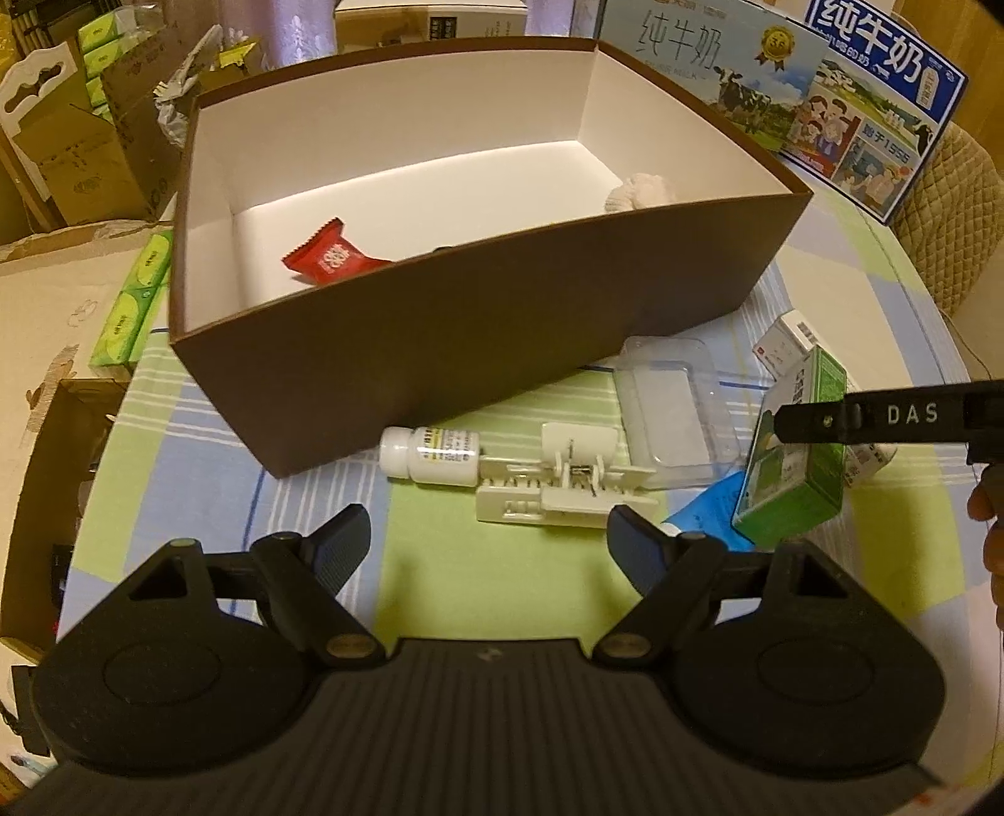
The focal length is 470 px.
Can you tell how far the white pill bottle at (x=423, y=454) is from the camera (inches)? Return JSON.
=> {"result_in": 8.5}
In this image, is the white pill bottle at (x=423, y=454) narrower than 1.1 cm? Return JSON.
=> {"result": false}
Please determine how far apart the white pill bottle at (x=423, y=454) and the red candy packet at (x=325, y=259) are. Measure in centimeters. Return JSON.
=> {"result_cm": 14.6}
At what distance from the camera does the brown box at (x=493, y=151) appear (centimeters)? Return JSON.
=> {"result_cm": 39.3}
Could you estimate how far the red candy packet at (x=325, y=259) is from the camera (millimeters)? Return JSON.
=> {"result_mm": 273}
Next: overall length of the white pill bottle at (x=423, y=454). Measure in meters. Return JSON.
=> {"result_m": 0.048}
